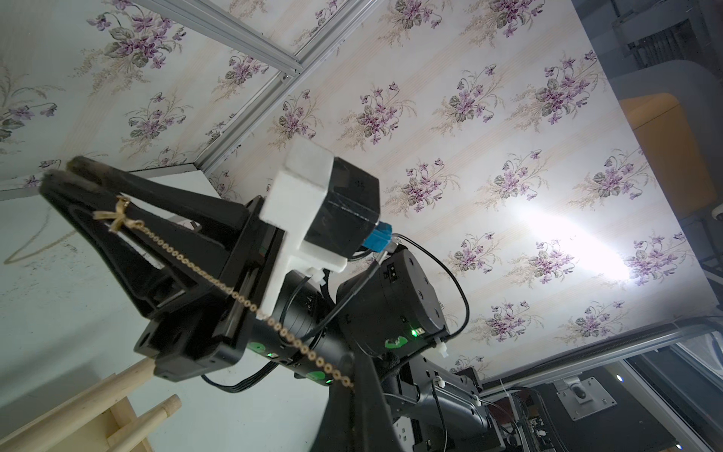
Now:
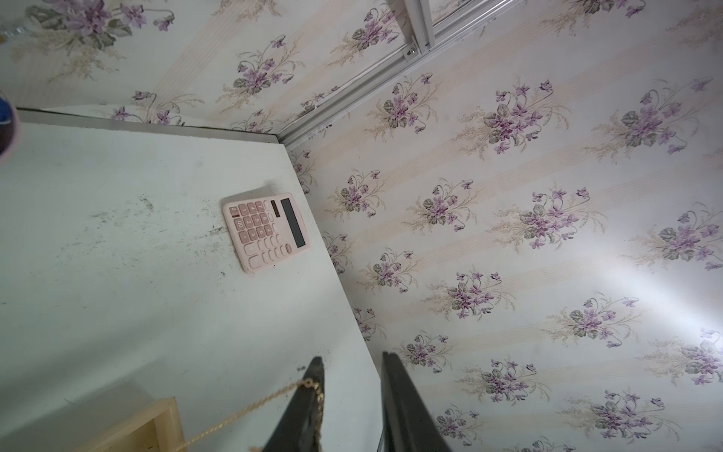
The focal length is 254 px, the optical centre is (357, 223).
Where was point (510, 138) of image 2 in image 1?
[379, 130]
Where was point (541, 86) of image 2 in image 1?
[390, 87]
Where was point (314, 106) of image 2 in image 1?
[220, 133]
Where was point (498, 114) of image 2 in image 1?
[366, 113]
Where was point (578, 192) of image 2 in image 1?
[436, 162]
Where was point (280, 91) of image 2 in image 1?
[179, 129]
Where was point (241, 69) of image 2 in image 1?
[132, 123]
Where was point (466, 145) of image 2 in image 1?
[350, 141]
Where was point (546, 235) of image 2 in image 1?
[423, 200]
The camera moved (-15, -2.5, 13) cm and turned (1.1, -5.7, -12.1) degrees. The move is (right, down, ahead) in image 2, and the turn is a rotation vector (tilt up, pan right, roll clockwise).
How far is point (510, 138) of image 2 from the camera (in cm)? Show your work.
In image 1: (379, 130)
Lens distortion: small
Without the rotation = (379, 130) rotated by (-1.1, 5.7, 12.1) degrees = (423, 143)
Parallax in x = 423 - 510 = -87 px
Pixels from centre = 423 - 357 = 66 px
Depth = (focal length * move right - pixels from centre * move ahead) / parallax = (254 * (-15) - 66 * 13) / (-87) = (-3810 - 858) / (-87) = -4668 / (-87) = 53.7 cm
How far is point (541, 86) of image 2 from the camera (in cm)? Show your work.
In image 1: (390, 87)
Lens distortion: small, but non-square pixels can throw off triangulation
Depth by eye ~ 49.2 cm
